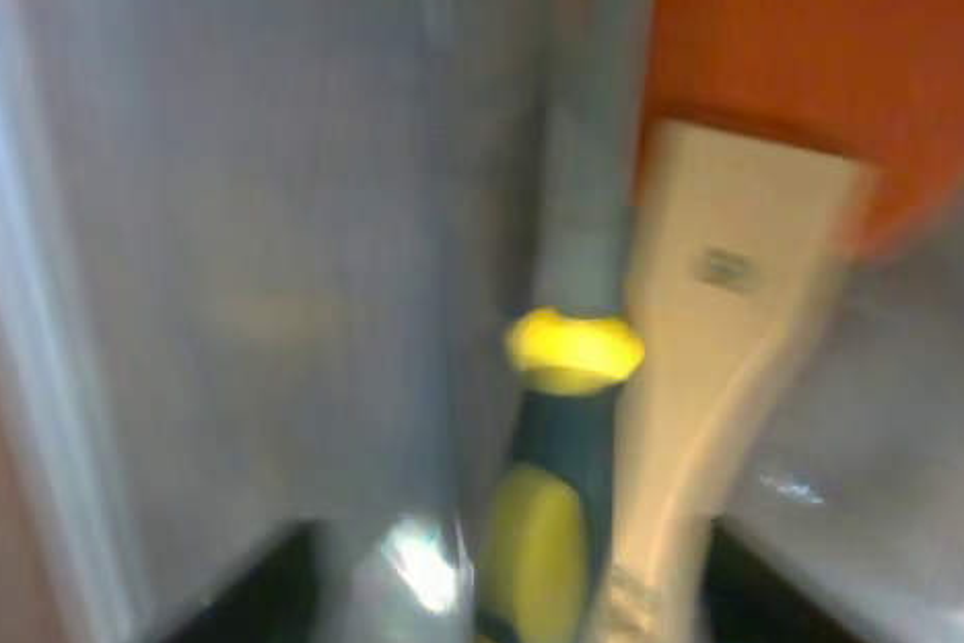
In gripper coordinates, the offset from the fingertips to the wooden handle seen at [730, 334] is 44 mm to the right, 10 mm up and 48 mm forward.
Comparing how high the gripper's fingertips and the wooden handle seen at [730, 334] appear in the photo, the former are lower.
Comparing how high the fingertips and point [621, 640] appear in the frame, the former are higher.
